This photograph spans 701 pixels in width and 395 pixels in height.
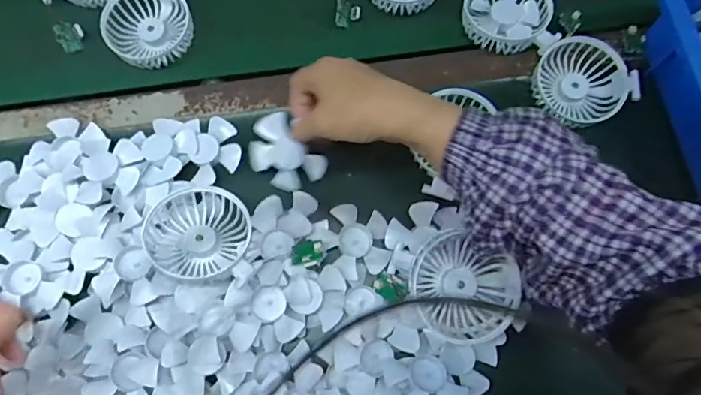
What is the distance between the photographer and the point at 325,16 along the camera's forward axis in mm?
534

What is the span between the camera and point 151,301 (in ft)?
1.40

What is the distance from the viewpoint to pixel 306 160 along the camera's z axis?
17.63 inches

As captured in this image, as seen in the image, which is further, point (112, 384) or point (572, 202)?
point (112, 384)

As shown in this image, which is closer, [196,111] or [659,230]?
[659,230]

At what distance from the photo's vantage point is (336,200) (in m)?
0.47

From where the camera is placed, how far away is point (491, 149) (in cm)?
31.4

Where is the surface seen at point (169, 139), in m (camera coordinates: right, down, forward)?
(-0.177, -0.057, 0.473)

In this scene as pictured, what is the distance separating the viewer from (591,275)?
30.9cm

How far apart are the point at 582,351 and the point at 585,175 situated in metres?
0.24

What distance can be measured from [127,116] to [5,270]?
180mm

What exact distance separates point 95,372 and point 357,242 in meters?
0.25

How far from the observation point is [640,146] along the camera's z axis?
21.03 inches

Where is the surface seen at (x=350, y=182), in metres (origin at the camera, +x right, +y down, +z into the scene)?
(0.000, -0.015, 0.483)

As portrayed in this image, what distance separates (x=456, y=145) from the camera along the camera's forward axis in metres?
0.33

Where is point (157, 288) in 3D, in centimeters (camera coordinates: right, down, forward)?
(-16.8, 7.9, 42.1)

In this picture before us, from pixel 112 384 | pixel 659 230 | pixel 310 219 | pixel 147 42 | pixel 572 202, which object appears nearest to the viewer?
pixel 659 230

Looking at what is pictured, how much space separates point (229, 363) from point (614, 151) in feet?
1.56

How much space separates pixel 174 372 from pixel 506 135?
330mm

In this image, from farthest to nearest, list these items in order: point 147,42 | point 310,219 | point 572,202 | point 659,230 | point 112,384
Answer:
point 147,42, point 310,219, point 112,384, point 572,202, point 659,230

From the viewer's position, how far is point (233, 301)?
415 millimetres

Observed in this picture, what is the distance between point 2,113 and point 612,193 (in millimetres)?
568
